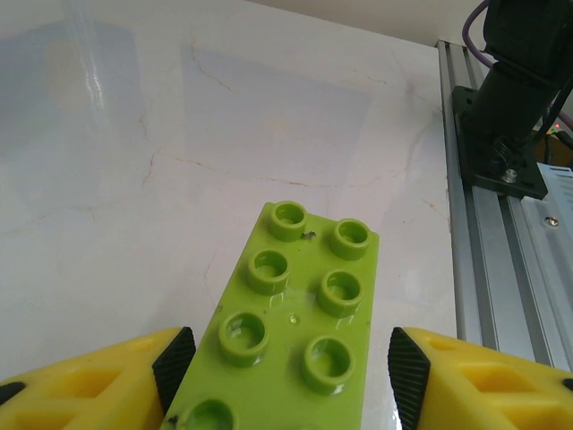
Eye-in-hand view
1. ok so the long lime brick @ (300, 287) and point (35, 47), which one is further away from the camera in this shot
point (35, 47)
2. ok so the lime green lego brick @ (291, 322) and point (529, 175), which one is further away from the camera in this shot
point (529, 175)
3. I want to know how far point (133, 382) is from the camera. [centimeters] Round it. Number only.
6
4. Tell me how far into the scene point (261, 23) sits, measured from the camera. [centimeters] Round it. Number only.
52
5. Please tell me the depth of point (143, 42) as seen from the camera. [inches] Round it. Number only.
16
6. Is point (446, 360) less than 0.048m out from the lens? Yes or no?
no
